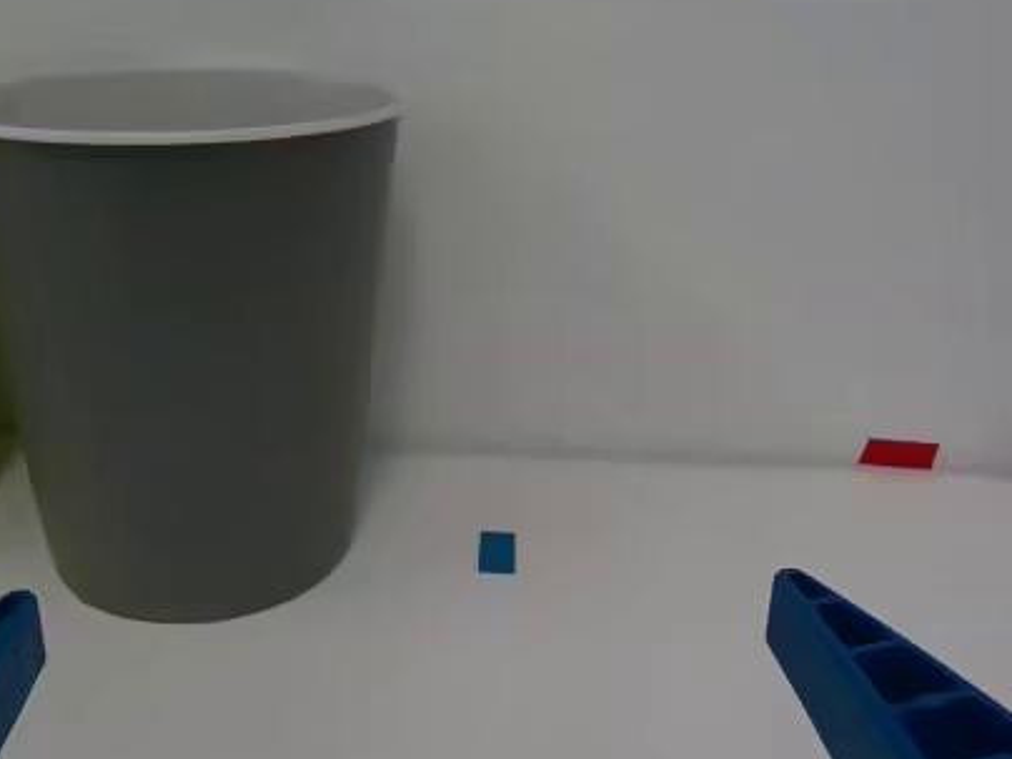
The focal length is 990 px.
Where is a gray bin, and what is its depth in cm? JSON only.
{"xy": [184, 326], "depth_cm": 38.4}
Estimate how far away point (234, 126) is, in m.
0.529
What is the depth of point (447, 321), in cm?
58.2
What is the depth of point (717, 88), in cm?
52.2
